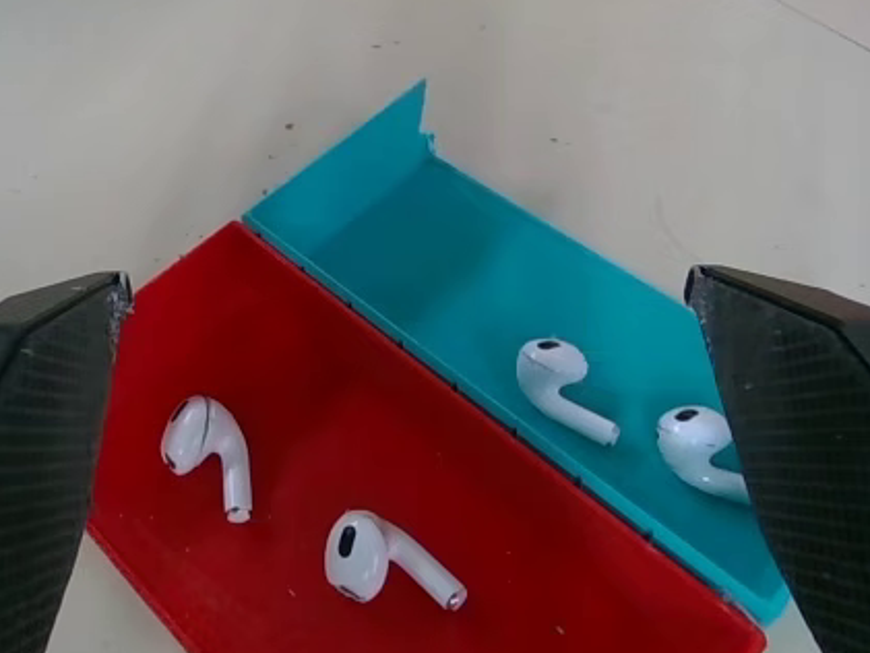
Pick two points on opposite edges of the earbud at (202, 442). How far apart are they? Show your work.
True size ≈ 2.5 cm
Endpoints: (171, 415), (249, 484)
Size in pixels = sqrt((249 - 171)^2 + (484 - 415)^2) = 104 px
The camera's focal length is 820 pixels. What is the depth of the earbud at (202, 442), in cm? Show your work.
Distance = focal length * true size / size in pixels = 820 * 2.5 / 104 = 19.7 cm
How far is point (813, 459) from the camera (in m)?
0.077
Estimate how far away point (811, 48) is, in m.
0.309
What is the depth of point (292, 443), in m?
0.207
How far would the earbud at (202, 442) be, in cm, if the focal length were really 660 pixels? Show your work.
Distance = focal length * true size / size in pixels = 660 * 2.5 / 104 = 15.9 cm
